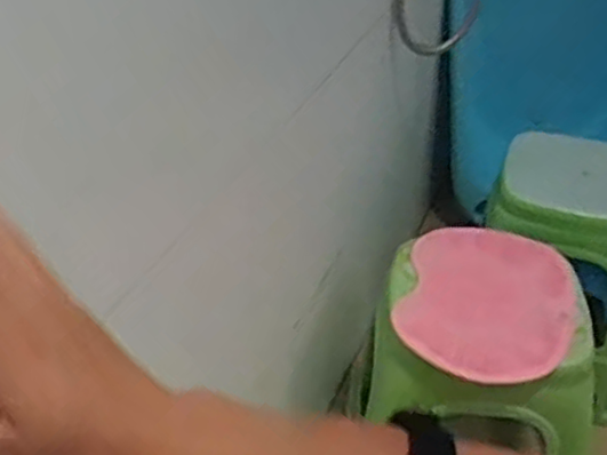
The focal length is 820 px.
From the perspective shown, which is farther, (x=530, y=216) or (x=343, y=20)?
(x=343, y=20)

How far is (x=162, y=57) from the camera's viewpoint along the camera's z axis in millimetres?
1119

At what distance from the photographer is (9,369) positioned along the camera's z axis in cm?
29.6

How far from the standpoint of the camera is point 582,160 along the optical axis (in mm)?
1133

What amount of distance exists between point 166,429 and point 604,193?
100.2cm

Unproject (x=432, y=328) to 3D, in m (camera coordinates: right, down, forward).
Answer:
(0.139, 0.109, 0.871)

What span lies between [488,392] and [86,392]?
2.046 ft

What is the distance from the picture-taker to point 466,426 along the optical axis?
0.890 m

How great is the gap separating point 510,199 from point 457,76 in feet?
1.293

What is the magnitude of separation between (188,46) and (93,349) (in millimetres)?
858

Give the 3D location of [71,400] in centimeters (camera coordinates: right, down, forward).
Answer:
(-8.4, 6.3, 30.0)

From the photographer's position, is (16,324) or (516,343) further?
(516,343)

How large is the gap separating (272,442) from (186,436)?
0.034m

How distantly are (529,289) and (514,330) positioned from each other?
0.073 meters

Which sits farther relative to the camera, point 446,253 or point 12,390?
point 446,253

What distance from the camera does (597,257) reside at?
1.044 m

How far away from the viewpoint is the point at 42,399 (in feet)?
0.972

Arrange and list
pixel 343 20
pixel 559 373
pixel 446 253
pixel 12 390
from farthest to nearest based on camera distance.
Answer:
pixel 343 20, pixel 446 253, pixel 559 373, pixel 12 390

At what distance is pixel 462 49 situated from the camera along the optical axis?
1.329 metres

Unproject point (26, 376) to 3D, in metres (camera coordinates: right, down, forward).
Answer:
(-0.099, 0.053, 0.296)

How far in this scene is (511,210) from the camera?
1.064m

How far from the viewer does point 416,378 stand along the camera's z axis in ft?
2.878

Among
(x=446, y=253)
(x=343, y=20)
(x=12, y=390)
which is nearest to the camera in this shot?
(x=12, y=390)
